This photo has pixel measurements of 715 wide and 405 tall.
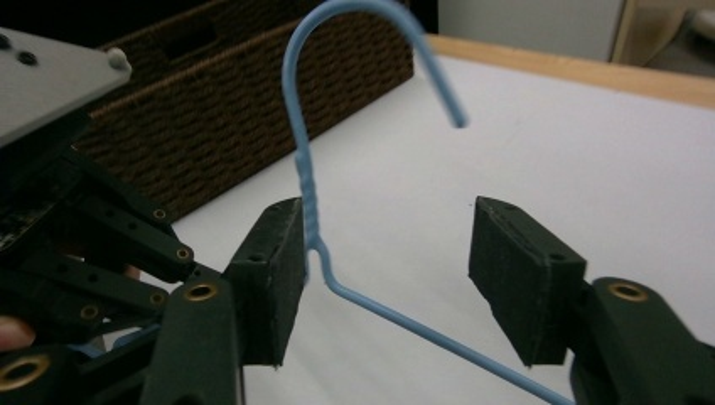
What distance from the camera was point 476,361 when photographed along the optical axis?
20.2 cm

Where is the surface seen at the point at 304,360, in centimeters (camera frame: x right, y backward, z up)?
(-3.2, -22.9, -9.8)

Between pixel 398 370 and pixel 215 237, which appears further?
pixel 215 237

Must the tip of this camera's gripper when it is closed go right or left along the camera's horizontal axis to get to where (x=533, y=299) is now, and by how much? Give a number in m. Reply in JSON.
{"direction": "right", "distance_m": 0.027}

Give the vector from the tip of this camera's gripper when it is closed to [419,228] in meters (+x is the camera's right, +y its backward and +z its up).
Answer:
(0.040, -0.175, -0.011)

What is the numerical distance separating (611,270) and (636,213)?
2.26 inches

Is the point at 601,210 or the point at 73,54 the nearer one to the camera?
the point at 73,54

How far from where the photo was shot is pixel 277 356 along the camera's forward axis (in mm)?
76

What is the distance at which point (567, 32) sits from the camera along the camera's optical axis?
4.134ft

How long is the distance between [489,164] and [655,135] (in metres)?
0.136

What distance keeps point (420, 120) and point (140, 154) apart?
27.4 cm

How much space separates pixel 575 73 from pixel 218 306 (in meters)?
0.492

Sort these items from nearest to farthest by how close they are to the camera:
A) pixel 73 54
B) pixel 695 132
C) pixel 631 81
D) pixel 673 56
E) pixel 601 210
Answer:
pixel 73 54, pixel 601 210, pixel 695 132, pixel 631 81, pixel 673 56

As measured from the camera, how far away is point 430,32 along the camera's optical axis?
1403mm

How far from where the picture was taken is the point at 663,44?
1423 mm

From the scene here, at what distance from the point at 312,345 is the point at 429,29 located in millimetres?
1419

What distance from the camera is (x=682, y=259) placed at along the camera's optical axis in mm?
224

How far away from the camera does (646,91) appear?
370mm

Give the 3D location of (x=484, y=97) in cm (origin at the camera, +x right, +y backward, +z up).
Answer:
(14.3, -40.6, 11.9)

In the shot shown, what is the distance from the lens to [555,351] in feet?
0.246

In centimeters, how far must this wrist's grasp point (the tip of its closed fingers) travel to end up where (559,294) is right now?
5.2

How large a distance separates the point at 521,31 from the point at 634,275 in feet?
4.606

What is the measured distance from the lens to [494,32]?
143.1cm

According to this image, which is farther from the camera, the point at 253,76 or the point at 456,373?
the point at 253,76

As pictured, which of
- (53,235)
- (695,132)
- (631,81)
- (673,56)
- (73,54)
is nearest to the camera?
(73,54)

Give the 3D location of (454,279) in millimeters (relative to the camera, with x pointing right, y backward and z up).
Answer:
(67, -248, -51)

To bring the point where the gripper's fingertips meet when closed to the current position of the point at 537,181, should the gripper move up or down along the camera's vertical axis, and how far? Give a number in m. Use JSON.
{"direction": "up", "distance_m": 0.026}
